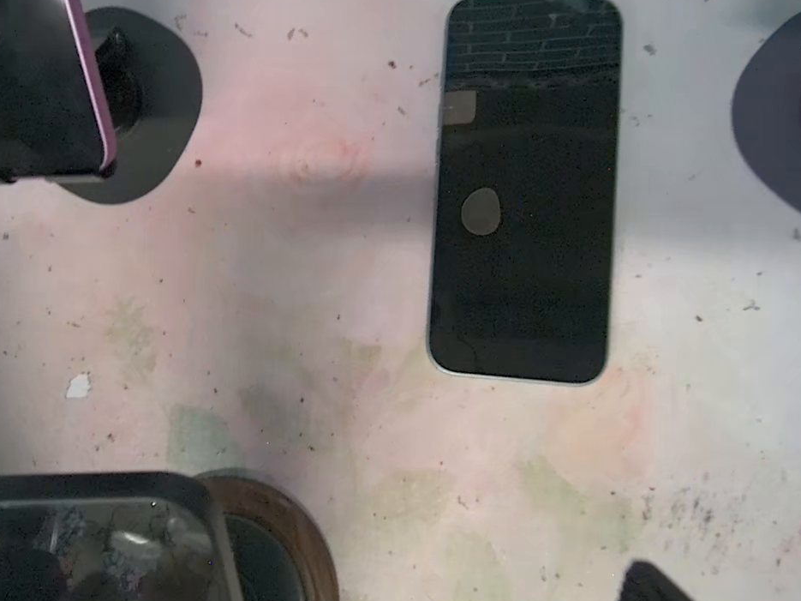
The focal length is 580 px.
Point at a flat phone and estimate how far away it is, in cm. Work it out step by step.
Location: (525, 188)
Opposite edges: (437, 180), (615, 190)
Apparent span = √((615 − 437)² + (190 − 180)²) = 178 px
True span ≈ 7.0 cm
Distance from the camera = focal length × true span / apparent span = 580 × 7.0 / 178 = 22.8 cm
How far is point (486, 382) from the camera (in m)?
0.24
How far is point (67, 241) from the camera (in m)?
0.26
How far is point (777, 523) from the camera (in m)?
0.22
